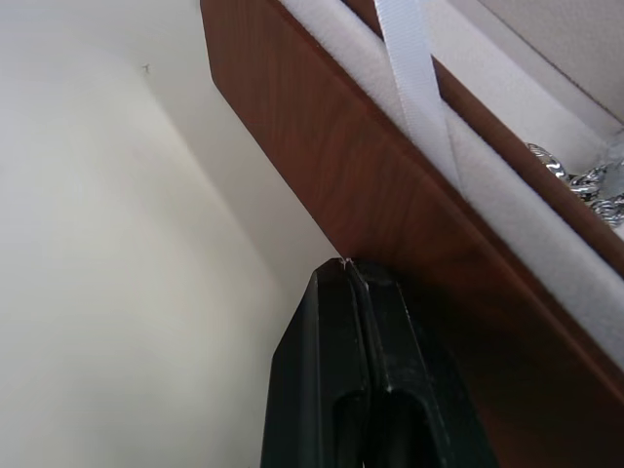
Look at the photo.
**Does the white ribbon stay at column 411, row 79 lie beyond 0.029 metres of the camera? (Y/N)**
Y.

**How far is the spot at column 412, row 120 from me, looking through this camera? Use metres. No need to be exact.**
0.06 metres.

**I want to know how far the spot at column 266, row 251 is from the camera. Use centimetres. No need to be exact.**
11 centimetres.

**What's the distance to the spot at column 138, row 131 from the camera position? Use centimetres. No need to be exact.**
12 centimetres.

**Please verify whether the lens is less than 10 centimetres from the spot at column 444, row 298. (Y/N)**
Y.

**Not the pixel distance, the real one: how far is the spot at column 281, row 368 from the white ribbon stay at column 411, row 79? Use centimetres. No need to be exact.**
5 centimetres.

